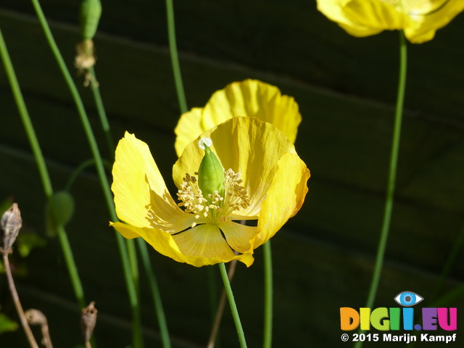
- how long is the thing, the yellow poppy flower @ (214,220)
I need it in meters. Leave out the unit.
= 0.059
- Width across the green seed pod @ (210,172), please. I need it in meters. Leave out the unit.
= 0.007
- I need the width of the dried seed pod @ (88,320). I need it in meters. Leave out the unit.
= 0.004
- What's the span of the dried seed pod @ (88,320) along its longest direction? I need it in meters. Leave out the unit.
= 0.011
